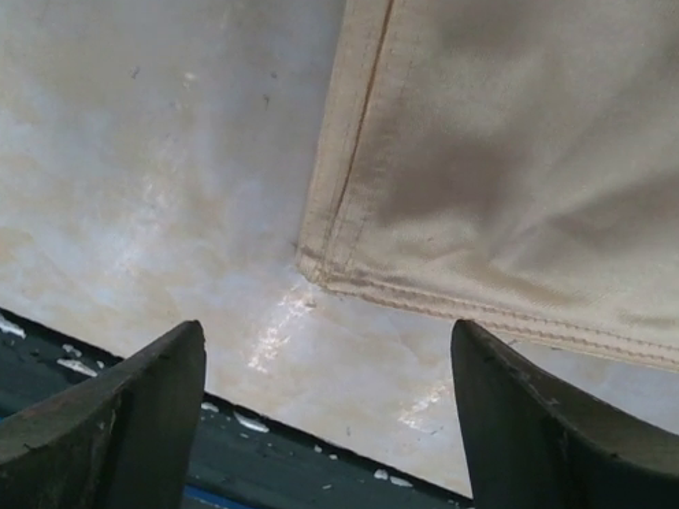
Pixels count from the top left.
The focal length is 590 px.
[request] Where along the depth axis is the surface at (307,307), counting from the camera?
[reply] 7 in
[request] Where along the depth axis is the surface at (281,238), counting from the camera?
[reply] 6 in
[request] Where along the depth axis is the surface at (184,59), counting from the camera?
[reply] 5 in
